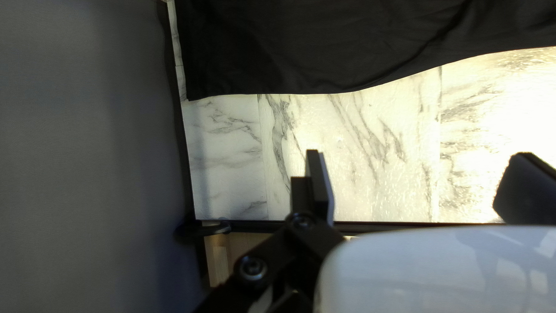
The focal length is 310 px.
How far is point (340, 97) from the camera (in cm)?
53.6
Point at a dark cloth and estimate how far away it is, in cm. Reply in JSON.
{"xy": [269, 46], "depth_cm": 54.4}
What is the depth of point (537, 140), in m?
0.48
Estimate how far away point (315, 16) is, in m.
0.52
